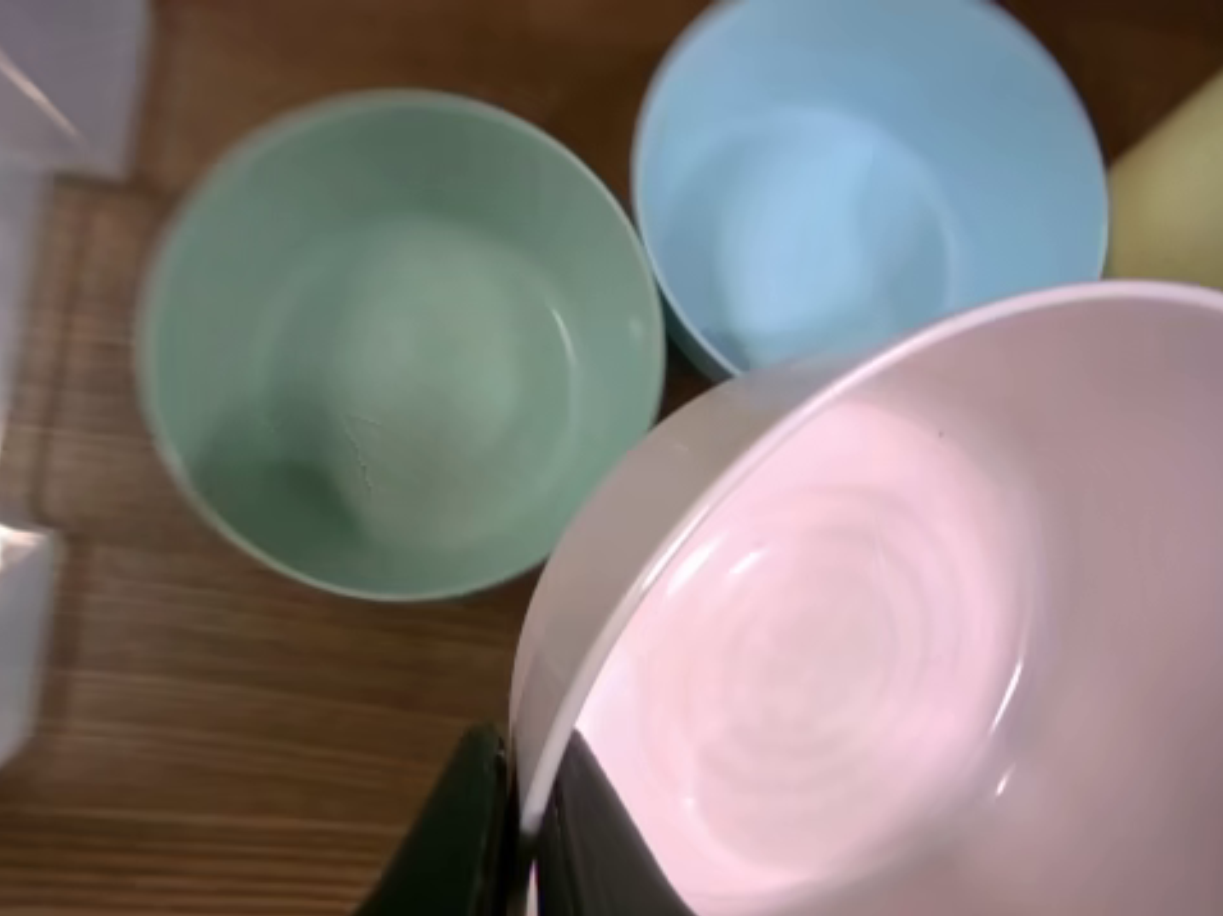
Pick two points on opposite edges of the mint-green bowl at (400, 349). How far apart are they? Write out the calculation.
Actual span ≈ 11.9 cm
Edge pixels: (237, 541), (556, 140)
Span in the image = √((556 − 237)² + (541 − 140)²) = 512 px
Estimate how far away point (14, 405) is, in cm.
22.7
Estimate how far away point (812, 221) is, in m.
0.251
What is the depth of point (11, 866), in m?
0.212
